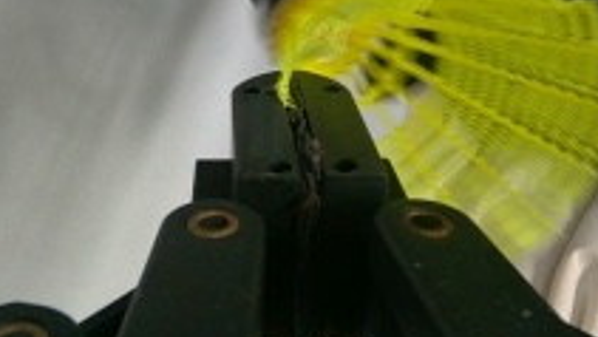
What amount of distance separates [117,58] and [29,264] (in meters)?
0.079

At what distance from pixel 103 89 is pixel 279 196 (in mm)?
149

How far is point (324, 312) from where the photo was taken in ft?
0.295

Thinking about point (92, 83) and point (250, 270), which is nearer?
point (250, 270)

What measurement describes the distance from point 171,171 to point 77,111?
0.041 meters

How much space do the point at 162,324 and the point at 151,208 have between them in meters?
0.164

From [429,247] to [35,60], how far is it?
0.171 metres

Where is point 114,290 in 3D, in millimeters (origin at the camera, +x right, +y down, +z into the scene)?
(-63, 41, 207)

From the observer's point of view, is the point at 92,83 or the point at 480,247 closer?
the point at 480,247

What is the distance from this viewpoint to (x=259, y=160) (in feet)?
0.292

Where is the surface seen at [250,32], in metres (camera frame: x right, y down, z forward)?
(-0.021, -0.057, 0.255)

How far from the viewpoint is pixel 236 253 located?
7.1 cm

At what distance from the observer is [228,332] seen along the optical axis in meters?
0.060

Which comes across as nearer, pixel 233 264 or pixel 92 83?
pixel 233 264

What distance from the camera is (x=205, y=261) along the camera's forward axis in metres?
0.069

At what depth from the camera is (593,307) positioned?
30.1 cm

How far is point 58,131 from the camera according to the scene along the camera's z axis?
0.202 meters

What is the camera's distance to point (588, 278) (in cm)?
30.7

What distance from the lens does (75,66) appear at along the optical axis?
0.685ft

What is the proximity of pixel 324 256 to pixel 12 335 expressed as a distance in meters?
0.042

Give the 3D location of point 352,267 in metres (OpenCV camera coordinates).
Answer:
(0.007, 0.014, 0.089)
